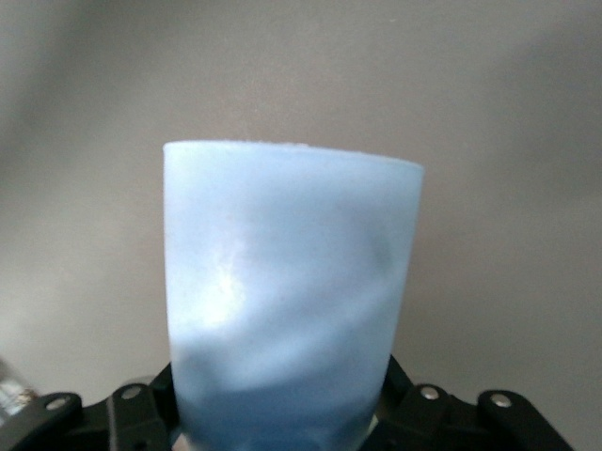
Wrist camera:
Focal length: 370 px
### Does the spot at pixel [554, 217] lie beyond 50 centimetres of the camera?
Nope.

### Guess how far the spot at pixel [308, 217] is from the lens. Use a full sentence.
The spot at pixel [308, 217] is at a depth of 8.0 centimetres.

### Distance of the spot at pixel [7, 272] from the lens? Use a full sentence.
Seen from the camera, the spot at pixel [7, 272] lies at a depth of 69.1 centimetres.

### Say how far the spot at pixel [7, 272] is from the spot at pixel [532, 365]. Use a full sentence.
The spot at pixel [532, 365] lies at a distance from the spot at pixel [7, 272] of about 86.9 centimetres.

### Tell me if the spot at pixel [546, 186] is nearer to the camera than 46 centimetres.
Yep.

